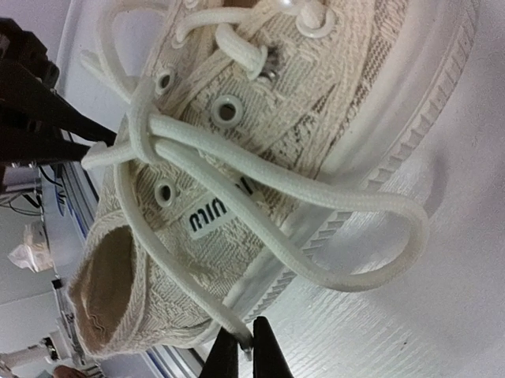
Measured sideways from the fingers, the position of the eyelet at pixel (226, 110) is 0.3in left.
The knot at pixel (137, 116) lies roughly 3.2in from the fingertips.
The hand-frame displacement from the fingertips to the shoe is 0.1in left, 2.7in up and 0.0in back.
In the tool frame, the up-or-down offset from the tool line to the eyelet at pixel (226, 110) is 3.0in up.
